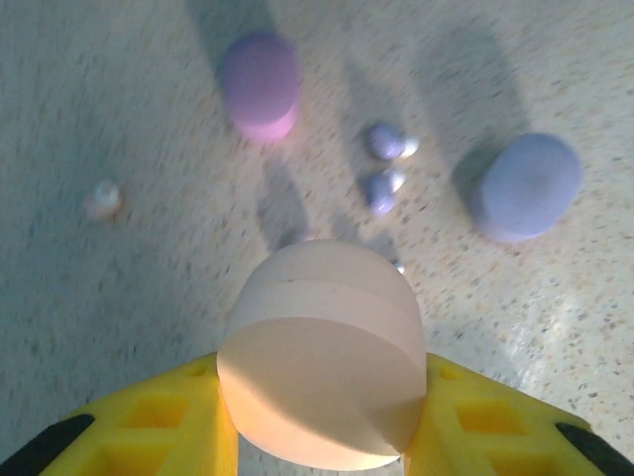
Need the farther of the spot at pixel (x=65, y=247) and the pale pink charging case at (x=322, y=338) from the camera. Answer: The spot at pixel (x=65, y=247) lies farther out.
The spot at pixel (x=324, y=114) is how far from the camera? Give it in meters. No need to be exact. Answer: Its depth is about 0.22 m.
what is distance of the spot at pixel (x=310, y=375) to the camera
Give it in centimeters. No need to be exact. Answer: Maybe 7 cm.
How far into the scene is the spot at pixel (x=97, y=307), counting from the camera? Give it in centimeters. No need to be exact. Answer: It's roughly 20 cm from the lens.
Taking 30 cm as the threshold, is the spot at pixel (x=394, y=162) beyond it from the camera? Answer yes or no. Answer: no
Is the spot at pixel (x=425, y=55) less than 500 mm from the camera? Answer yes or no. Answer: yes
